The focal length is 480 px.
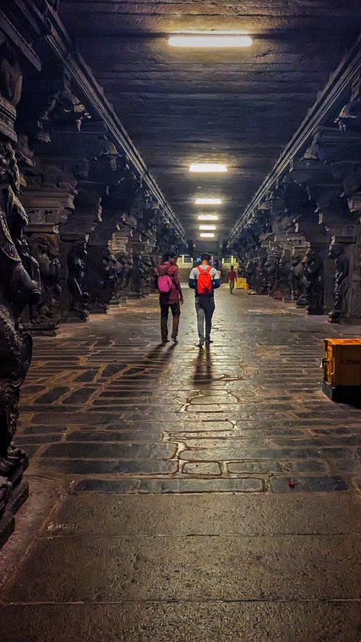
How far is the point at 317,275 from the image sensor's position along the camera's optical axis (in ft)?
45.3

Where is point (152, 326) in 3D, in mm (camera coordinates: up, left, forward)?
(-165, 648, 11808)

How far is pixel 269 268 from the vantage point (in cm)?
2192

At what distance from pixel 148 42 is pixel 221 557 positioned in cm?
569

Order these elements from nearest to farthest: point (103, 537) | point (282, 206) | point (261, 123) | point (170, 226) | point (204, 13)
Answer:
point (103, 537), point (204, 13), point (261, 123), point (282, 206), point (170, 226)

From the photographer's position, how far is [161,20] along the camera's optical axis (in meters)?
5.24

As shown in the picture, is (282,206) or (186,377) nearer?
(186,377)

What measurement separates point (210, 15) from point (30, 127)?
7.60ft

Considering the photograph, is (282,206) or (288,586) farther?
(282,206)

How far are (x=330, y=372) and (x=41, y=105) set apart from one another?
4265 millimetres

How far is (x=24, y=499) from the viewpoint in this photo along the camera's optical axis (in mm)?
3107

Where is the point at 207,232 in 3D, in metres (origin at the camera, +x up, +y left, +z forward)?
(7.13, -2.28, 39.64)

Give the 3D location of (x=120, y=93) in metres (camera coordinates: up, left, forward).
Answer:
(3.45, 0.89, 7.65)

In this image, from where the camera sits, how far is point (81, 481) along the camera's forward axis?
3.33 m

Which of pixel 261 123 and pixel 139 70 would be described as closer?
pixel 139 70

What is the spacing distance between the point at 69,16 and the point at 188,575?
17.2 feet

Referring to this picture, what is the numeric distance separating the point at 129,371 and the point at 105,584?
14.9 feet

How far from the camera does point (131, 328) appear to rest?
449 inches

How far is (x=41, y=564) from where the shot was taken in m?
2.41

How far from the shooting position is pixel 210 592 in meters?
2.14

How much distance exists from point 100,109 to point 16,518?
614 cm

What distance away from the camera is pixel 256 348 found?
27.7 ft

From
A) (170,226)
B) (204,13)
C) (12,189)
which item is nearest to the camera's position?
(12,189)
